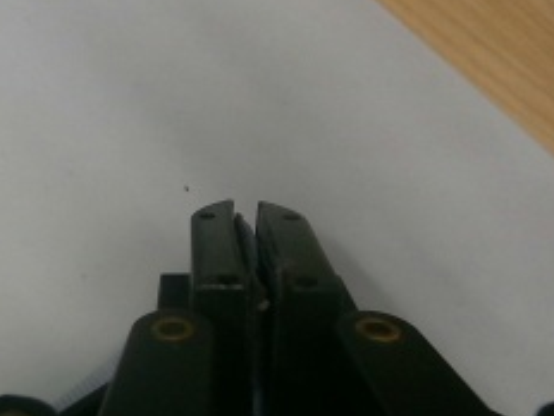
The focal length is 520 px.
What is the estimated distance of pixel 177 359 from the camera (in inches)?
2.56

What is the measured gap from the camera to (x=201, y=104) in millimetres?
142

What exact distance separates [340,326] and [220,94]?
8.8 centimetres

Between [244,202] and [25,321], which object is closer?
[25,321]

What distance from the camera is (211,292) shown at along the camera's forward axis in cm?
7.9

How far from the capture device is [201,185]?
134 mm

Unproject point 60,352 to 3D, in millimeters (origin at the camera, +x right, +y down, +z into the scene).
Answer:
(-50, 34, 114)

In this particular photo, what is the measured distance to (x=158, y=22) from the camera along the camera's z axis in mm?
147

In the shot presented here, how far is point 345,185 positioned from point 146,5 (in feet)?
0.251

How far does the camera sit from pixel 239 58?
149 mm

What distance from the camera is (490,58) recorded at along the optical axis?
0.626 feet

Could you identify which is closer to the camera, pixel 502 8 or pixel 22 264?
pixel 22 264

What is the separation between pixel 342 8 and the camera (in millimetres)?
161

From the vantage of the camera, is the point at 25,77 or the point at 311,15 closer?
the point at 25,77

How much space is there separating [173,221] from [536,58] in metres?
0.142

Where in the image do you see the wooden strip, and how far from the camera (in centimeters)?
(548, 65), 19.5 centimeters

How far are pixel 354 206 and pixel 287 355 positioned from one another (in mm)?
68

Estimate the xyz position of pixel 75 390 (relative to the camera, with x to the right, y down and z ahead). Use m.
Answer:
(-0.046, 0.041, 0.111)
